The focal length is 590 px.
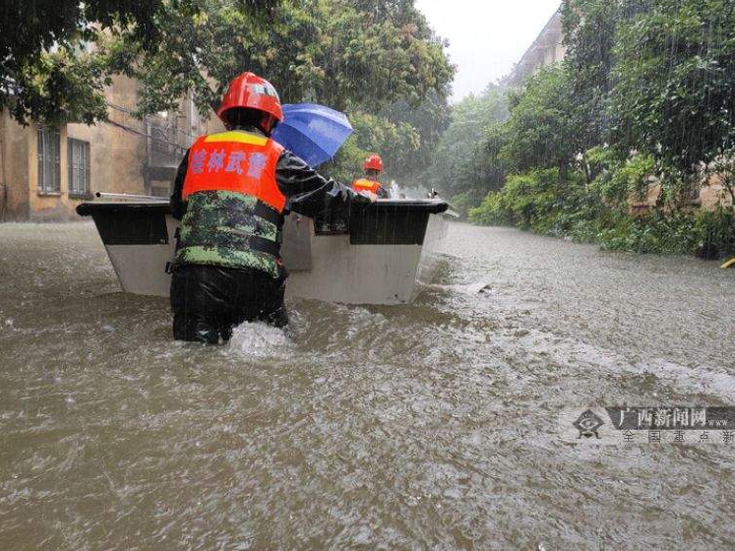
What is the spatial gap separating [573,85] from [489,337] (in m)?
15.6

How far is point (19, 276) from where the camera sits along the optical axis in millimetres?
5569

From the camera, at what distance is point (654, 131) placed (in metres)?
8.61

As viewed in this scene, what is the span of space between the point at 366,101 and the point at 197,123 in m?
14.1

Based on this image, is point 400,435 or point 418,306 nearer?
point 400,435

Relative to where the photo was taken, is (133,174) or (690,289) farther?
(133,174)

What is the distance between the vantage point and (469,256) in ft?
31.9

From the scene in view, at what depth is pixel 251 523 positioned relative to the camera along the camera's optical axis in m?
1.48

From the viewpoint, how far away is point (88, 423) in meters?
2.02

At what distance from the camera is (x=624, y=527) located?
1487mm

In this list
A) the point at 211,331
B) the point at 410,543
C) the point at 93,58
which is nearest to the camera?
the point at 410,543

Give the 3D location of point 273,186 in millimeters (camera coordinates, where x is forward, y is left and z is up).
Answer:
(3032, 490, 464)

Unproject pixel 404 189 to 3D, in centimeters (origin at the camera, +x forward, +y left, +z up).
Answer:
(4794, -306, 708)

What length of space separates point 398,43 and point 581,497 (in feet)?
47.0

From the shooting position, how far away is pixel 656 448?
1.95 metres

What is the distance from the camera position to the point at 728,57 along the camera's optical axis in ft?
25.3

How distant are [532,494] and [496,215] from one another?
24.9 meters

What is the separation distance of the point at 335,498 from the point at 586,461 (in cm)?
80

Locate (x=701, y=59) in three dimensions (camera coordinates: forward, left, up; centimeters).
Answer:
(765, -439, 285)

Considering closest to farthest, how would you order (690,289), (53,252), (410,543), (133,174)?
1. (410,543)
2. (690,289)
3. (53,252)
4. (133,174)

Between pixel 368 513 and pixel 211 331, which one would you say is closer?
pixel 368 513

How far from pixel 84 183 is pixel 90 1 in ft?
45.7

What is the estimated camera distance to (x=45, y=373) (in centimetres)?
256
